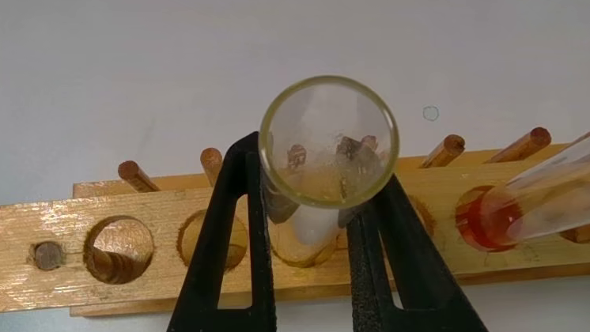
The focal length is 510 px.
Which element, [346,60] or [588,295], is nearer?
[588,295]

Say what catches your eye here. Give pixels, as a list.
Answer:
- wooden rack [551, 243]

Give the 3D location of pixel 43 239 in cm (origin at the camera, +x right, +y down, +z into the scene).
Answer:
(-8.2, 2.4, 15.9)

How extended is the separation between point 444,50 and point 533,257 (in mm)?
153

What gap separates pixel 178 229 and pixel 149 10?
0.178m

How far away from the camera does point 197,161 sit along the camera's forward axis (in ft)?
0.865

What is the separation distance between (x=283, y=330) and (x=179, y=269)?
95 millimetres

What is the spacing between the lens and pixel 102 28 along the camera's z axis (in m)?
0.289

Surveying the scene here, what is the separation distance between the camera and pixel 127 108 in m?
0.273

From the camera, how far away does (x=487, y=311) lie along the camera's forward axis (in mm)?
244

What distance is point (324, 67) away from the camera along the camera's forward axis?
11.14 inches

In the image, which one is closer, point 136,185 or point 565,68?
point 136,185

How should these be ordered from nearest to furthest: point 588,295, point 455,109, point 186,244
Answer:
point 186,244 → point 588,295 → point 455,109

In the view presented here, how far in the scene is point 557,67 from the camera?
28.6 cm

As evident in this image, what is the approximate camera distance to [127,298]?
0.156 meters

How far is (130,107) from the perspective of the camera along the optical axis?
27.3 centimetres

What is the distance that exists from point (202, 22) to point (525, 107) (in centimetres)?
18.2

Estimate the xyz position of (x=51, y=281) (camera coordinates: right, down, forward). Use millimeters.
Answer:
(-77, 36, 156)
